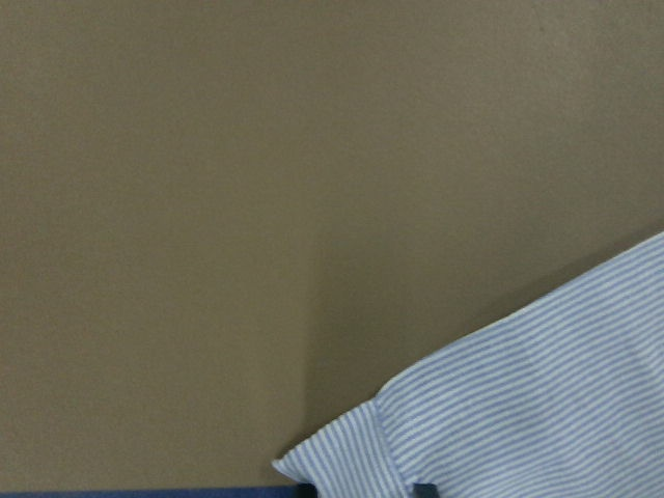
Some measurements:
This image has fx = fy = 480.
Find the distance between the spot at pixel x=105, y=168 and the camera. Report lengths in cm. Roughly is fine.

About 15 centimetres.

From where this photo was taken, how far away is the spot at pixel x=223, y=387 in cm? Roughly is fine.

About 15 centimetres.

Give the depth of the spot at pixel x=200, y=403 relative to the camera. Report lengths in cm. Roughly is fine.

About 15 centimetres.

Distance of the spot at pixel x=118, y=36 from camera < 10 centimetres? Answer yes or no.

No.

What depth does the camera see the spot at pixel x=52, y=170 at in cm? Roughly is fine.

About 15 centimetres.

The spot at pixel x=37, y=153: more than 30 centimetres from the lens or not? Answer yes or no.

No.

